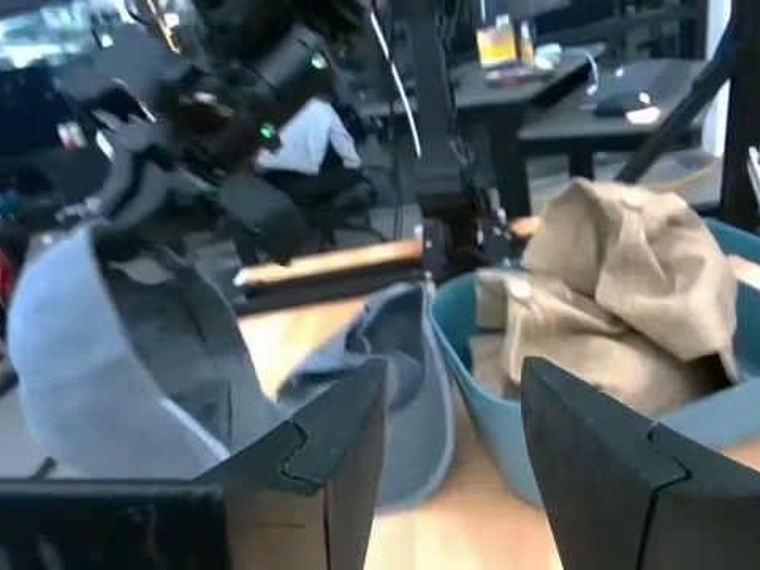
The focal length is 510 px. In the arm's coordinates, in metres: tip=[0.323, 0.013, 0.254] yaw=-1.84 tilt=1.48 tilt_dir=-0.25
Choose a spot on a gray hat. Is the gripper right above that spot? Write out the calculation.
Gray hat: pixel (122, 374)
Going straight down, the gripper lands: below the picture
Offset right in the picture ≈ -0.163 m
Offset up in the picture ≈ 0.115 m
Picture right, in the arm's axes = (cos(yaw), sin(yaw)) = (cos(-1.84), sin(-1.84)) = (-0.266, -0.964)
Picture up, in the arm's axes = (-sin(yaw), cos(yaw)) = (0.964, -0.266)
Move = offset right × picture right + offset up × picture up = -0.163 × (-0.266, -0.964) + 0.115 × (0.964, -0.266) = (0.154, 0.127) m
New position = tip + move = (0.323, 0.013) + (0.154, 0.127) = (0.477, 0.140) m
Distance to move = √(0.154² + 0.127²) = 0.200 m
Lined up (within 0.02 m)? 0.200 ≥ 0.02, so no
